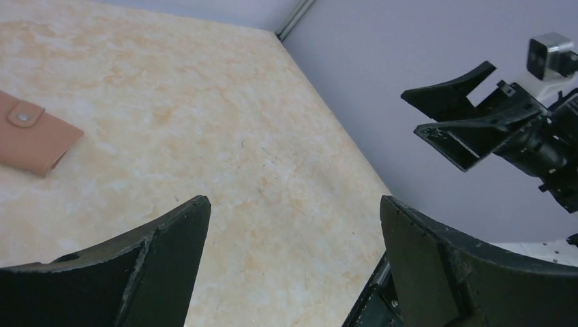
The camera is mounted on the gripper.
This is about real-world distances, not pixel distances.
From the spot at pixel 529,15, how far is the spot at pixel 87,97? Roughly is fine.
I get 892mm.
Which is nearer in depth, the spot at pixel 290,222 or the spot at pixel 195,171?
The spot at pixel 195,171 is nearer.
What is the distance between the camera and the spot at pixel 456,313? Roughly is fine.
Around 79mm.
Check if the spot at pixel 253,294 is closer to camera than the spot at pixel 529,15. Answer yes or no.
yes
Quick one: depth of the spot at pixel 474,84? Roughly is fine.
About 399mm.
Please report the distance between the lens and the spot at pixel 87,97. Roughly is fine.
Looks like 408mm.
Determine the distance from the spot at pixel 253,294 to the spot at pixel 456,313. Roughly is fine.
They're about 377mm apart.
